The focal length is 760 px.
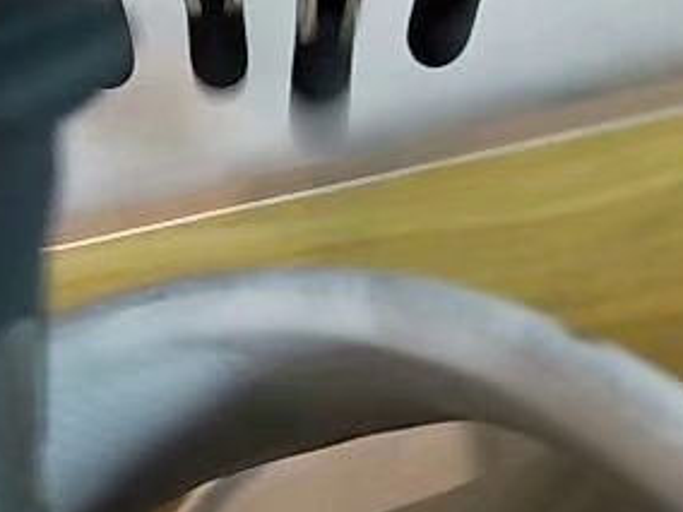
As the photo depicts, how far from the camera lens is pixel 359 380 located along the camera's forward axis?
11.7 centimetres

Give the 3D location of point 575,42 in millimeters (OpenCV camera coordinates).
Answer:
(49, -46, 175)

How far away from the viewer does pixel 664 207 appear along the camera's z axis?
0.546ft

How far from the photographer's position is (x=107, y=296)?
0.108m

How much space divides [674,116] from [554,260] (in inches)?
1.38

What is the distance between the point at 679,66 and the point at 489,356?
0.097m

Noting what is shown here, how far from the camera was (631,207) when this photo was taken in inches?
6.57

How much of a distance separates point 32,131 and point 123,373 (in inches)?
2.61

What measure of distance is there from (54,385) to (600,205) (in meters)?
0.115

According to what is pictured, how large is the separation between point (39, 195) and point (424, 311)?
0.227 ft

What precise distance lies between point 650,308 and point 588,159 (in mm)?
33

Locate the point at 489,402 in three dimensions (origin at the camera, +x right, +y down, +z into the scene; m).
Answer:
(0.020, 0.021, 0.116)

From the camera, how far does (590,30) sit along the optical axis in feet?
0.570

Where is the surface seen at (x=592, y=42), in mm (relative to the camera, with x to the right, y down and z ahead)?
(52, -46, 174)

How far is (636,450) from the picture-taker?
10.6 cm

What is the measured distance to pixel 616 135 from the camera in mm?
164

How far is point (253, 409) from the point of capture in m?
0.118

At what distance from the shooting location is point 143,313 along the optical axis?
10.6 centimetres
